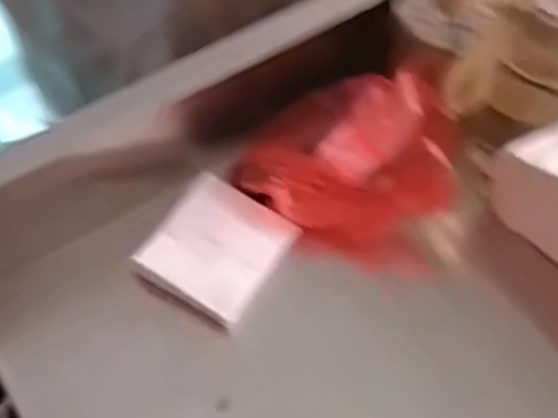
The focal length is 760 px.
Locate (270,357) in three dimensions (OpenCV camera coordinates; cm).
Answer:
(-0.6, 10.7, 54.4)

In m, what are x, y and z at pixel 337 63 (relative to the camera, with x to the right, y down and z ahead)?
(0.049, -0.120, 0.625)

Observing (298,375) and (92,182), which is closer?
(298,375)

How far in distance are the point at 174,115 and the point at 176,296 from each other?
14.0 centimetres

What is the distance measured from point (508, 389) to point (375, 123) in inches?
8.66

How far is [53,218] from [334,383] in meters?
0.27

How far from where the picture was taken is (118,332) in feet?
1.84

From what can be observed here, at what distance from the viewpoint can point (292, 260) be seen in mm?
582

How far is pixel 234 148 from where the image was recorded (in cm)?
66.2

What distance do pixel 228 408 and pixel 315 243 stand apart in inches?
5.63

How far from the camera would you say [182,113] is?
0.59 meters

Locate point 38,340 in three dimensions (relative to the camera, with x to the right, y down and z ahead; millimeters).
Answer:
(-177, 97, 559)

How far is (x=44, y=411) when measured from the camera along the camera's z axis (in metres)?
0.53

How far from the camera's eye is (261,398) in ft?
1.77

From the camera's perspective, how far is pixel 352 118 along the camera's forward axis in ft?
1.92

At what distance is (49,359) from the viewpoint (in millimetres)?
549

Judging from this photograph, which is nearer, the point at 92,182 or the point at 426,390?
the point at 426,390

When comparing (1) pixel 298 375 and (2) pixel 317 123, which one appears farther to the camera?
(2) pixel 317 123

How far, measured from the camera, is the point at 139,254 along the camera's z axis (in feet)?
1.88

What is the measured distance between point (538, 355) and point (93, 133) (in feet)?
1.22

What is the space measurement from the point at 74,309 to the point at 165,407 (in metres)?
0.11
